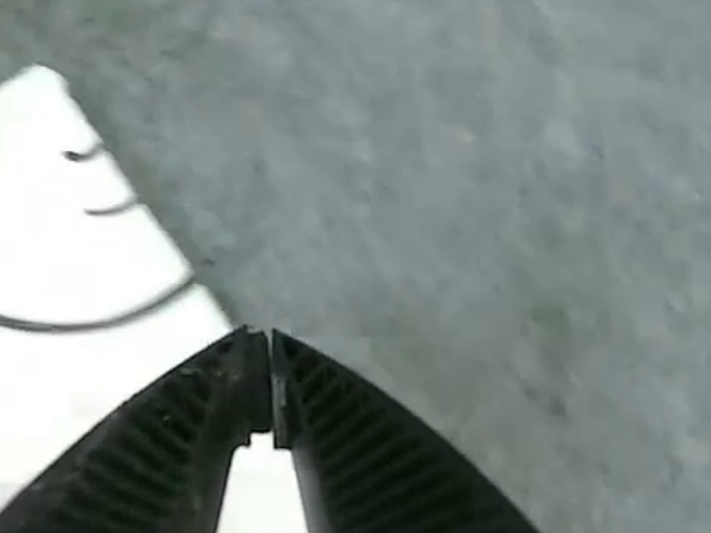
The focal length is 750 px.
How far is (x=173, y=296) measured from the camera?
0.207 metres

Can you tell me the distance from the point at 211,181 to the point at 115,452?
0.118 meters

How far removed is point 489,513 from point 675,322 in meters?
0.203

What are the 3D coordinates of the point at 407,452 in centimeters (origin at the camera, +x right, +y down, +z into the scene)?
(0.7, 2.5, 10.3)

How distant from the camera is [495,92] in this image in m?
0.237

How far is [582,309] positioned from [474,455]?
60 mm

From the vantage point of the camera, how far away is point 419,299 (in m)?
0.235

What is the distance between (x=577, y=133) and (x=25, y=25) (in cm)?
16.8

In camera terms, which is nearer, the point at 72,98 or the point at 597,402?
the point at 72,98

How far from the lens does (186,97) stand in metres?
0.203

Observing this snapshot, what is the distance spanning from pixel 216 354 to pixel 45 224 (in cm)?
9.1

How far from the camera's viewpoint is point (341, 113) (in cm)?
22.0

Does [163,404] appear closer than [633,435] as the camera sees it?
Yes

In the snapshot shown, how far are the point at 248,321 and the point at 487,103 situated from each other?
10.0 cm

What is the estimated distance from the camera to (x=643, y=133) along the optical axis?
0.258 metres

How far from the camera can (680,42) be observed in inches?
10.22

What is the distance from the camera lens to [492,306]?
0.244m

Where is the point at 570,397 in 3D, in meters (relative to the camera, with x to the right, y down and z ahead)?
(0.072, 0.044, 0.259)

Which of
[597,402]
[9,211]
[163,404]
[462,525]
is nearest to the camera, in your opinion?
[462,525]

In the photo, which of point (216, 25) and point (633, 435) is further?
point (633, 435)

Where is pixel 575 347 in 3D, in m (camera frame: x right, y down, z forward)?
(0.073, 0.027, 0.258)

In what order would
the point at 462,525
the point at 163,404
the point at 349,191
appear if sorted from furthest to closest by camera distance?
the point at 349,191
the point at 163,404
the point at 462,525

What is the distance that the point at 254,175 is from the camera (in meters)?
0.212
